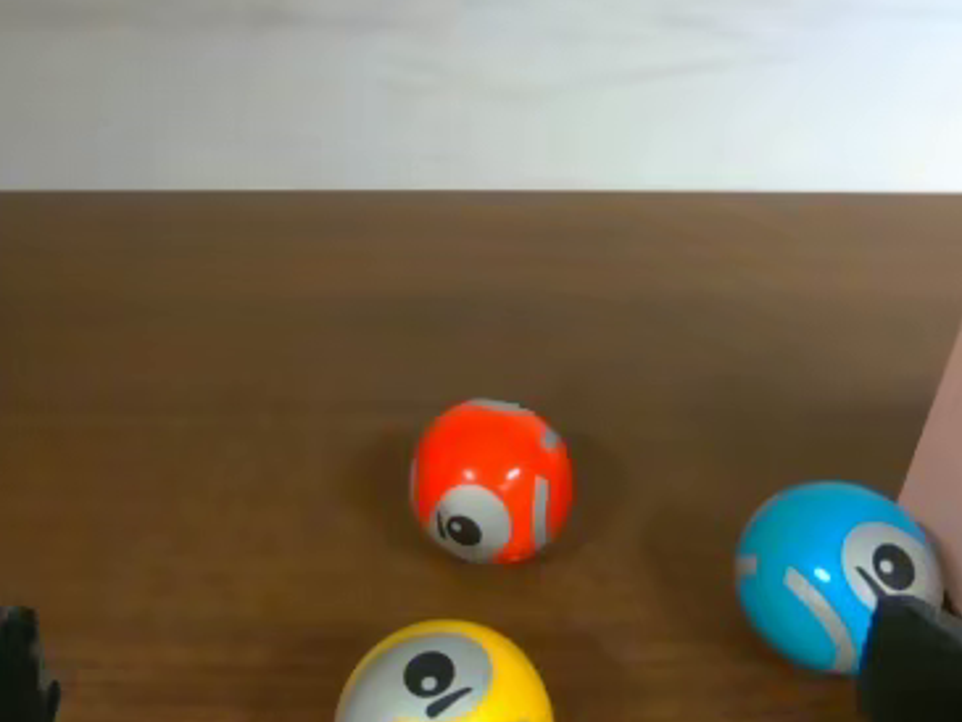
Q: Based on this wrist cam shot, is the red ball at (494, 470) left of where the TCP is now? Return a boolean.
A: false
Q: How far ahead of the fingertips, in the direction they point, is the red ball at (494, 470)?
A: Estimated 17.1 centimetres.
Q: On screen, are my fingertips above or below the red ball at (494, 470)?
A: The fingertips appear below the red ball at (494, 470) in the picture.
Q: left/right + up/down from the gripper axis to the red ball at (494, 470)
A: It's 1.0 centimetres to the right and 9.4 centimetres down.
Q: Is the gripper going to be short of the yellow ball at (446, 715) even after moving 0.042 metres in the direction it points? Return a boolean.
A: true
